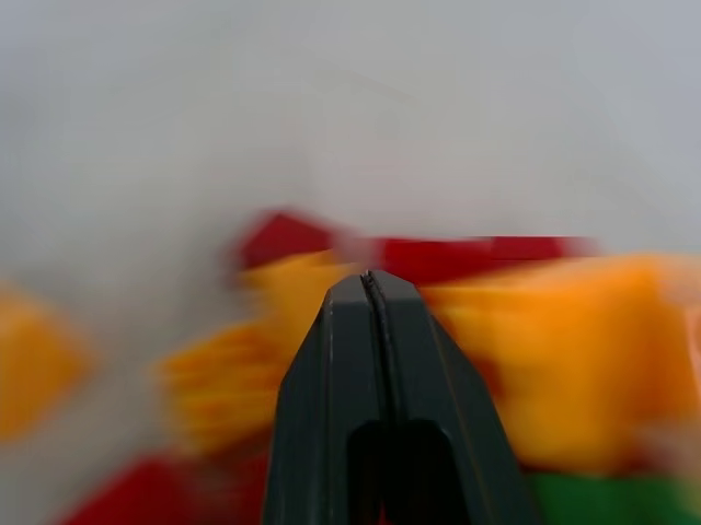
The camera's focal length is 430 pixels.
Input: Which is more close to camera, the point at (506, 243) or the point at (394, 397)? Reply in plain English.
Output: the point at (394, 397)
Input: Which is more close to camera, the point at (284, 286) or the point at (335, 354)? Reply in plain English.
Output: the point at (335, 354)
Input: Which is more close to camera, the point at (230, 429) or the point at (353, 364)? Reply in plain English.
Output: the point at (353, 364)
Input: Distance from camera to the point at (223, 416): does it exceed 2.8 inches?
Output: yes
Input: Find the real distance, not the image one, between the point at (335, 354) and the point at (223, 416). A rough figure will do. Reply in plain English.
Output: The distance is about 2 inches.
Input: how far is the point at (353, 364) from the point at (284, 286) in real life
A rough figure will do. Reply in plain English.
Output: It's about 2 inches.
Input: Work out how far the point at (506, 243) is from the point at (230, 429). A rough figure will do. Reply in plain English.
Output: About 4 inches, straight-line.
